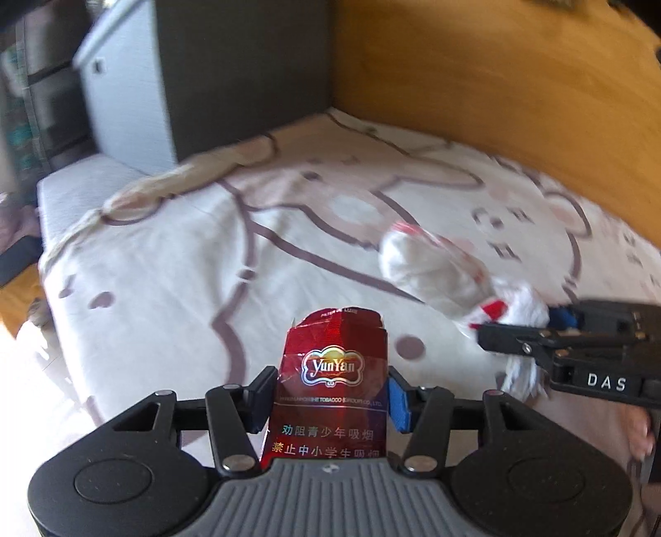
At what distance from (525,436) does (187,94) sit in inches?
18.90

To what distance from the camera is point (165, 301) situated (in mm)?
223

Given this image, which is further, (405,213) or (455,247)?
(405,213)

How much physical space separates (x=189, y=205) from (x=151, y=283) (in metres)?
0.138

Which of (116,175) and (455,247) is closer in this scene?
(455,247)

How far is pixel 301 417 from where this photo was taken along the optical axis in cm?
11.2

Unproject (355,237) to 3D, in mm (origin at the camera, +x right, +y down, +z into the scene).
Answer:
(23, -60, 284)

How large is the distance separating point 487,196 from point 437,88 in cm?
23.2

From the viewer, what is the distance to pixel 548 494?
0.135ft

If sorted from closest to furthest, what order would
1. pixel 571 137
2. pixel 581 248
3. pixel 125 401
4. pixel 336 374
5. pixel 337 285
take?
pixel 336 374 → pixel 125 401 → pixel 337 285 → pixel 581 248 → pixel 571 137

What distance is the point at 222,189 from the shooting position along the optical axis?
361 mm

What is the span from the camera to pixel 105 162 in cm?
57.2

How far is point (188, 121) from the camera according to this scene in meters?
0.347

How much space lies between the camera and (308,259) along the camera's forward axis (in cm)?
26.1

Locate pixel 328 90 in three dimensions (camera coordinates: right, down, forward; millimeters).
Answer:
(-4, -425, 517)

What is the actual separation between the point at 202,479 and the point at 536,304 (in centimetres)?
19.5

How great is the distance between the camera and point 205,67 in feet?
1.026

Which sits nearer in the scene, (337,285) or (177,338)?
(177,338)

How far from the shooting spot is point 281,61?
0.398 m

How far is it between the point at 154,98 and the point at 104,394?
15.24 inches

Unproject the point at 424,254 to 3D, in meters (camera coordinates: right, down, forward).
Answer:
(0.056, -0.028, 0.176)

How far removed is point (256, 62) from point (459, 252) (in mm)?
437

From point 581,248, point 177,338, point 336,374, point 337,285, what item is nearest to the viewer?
point 336,374
